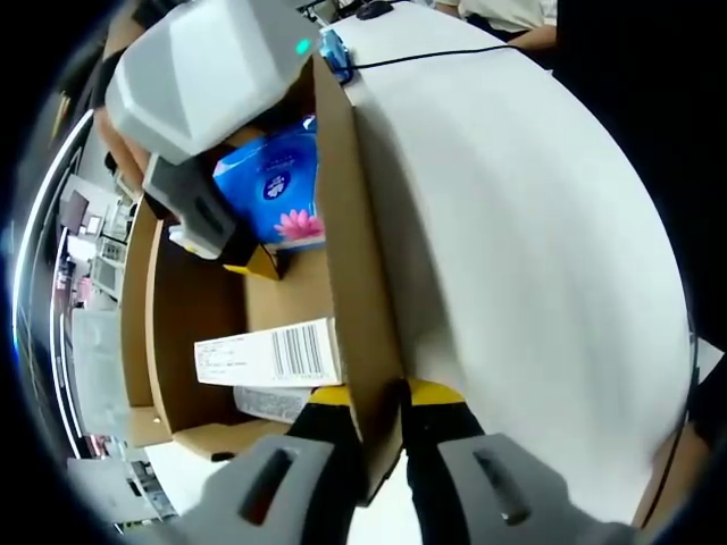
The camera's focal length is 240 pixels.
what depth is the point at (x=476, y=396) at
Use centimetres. 13 centimetres
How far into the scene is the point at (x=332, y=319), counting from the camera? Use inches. 4 inches
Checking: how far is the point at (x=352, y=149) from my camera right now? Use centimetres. 16 centimetres
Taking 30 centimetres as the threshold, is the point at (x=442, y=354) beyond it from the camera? Nope
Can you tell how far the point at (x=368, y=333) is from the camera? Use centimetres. 10 centimetres
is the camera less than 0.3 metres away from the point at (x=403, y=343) Yep
